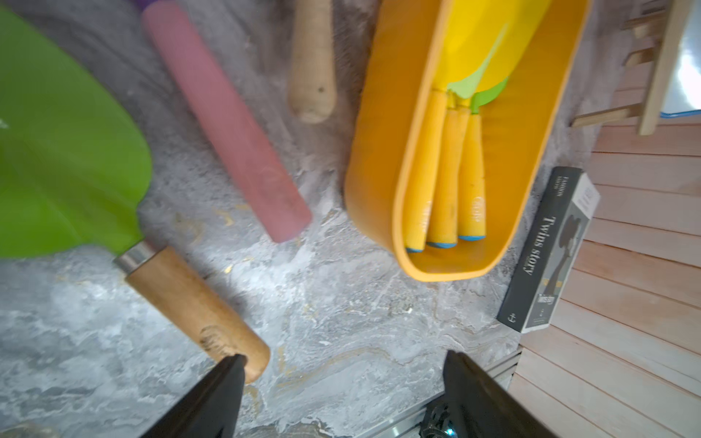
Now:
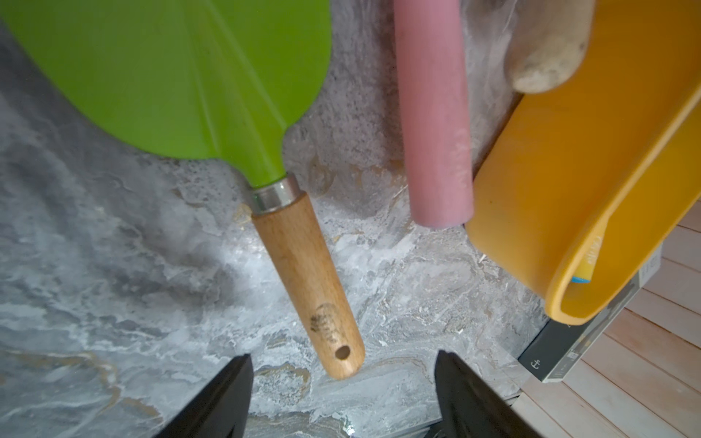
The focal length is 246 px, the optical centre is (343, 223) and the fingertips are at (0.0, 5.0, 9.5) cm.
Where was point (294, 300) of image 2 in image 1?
[184, 331]
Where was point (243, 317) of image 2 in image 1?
[163, 357]
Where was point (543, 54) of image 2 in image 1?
[299, 102]
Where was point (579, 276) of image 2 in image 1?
[471, 234]
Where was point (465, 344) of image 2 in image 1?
[422, 321]
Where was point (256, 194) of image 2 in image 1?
[118, 262]
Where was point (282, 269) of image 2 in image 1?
[160, 311]
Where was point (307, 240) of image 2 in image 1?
[171, 283]
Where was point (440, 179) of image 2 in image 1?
[264, 206]
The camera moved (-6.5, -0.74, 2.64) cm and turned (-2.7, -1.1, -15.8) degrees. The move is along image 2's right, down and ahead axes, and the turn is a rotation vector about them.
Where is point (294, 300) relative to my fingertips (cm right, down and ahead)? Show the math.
Match in image 1: (184, 331)
Lens distortion: small
With the camera's turn undone = (184, 331) rotated by (2.7, 1.1, 15.8) degrees = (172, 271)
Shift in x = 172 - 294 = -122 px
Pixels from centre = 172 - 343 = -171 px
Depth = (focal length · move right - pixels from centre · move ahead) / shift = (246 · (-6.5) - (-171) · 2.64) / (-122) = (-1599 - (-451.44)) / (-122) = -1147.56 / (-122) = 9.4 cm
Right of the camera ≈ -1.9 cm
Down from the camera ≈ 2.7 cm
From the fingertips = (right, down, depth) - fingertips = (-1.9, 2.7, 9.4) - (0.0, 5.0, 9.5) = (-1.9, -2.3, -0.1) cm
Would the fingertips close on that exact spot? no
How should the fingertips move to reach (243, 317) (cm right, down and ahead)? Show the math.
Match in image 1: (163, 357)
Lens distortion: small
With the camera's turn undone = (163, 357) rotated by (2.7, 1.1, 15.8) degrees = (146, 290)
Shift in x = 146 - 243 = -97 px
Pixels from centre = 146 - 343 = -197 px
Depth = (focal length · move right - pixels from centre · move ahead) / shift = (246 · (-6.5) - (-197) · 2.64) / (-97) = (-1599 - (-520.08)) / (-97) = -1078.92 / (-97) = 11.1 cm
Right of the camera ≈ -4.5 cm
Down from the camera ≈ 3.9 cm
From the fingertips = (right, down, depth) - fingertips = (-4.5, 3.9, 11.1) - (0.0, 5.0, 9.5) = (-4.5, -1.1, 1.6) cm
Would the fingertips close on that exact spot? no
